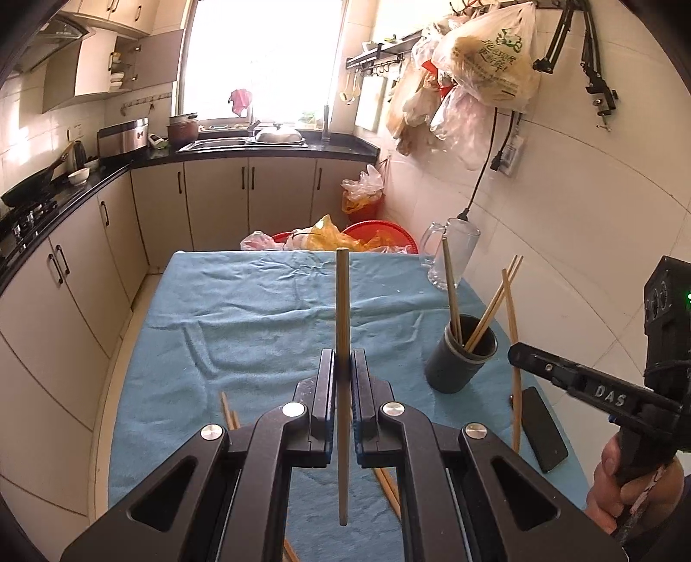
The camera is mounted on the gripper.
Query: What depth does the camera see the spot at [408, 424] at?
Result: Around 0.073 meters.
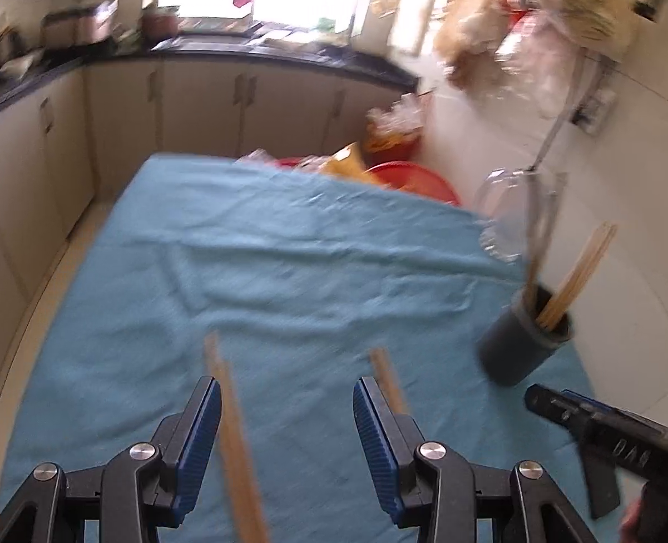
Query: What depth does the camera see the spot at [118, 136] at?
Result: Around 1.250 meters.
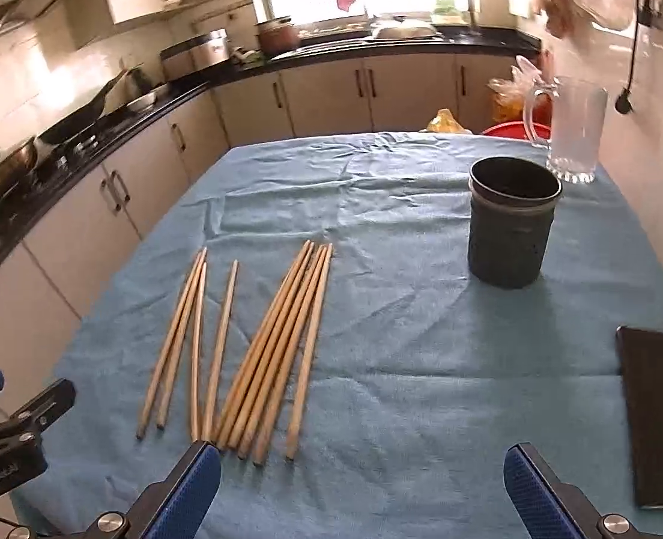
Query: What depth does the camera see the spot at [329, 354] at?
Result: Around 0.297 meters.
